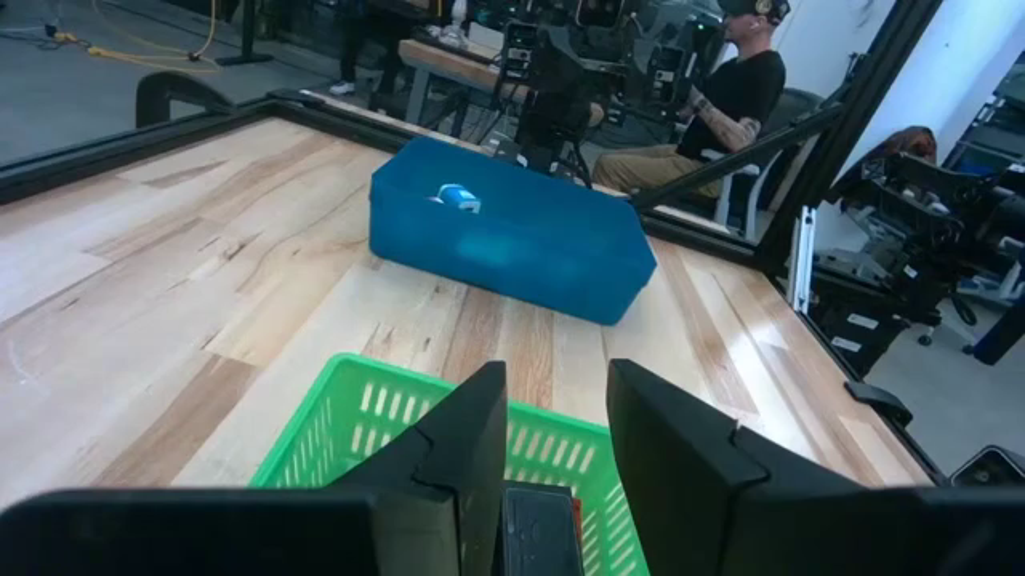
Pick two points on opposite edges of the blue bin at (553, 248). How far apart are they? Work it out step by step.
Physical size ≈ 25.0 cm
Edge pixels: (372, 187), (653, 273)
Size in the image = √((653 − 372)² + (273 − 187)²) = 294 px
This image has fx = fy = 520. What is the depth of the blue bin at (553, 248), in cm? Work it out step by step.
Distance from the camera = focal length × physical size ÷ size in the image = 520 × 25.0 ÷ 294 = 44.2 cm
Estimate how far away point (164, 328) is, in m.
0.312
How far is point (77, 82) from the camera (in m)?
2.967
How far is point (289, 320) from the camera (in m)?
0.354
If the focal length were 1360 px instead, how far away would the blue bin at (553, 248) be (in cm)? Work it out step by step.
Distance from the camera = focal length × physical size ÷ size in the image = 1360 × 25.0 ÷ 294 = 115.6 cm
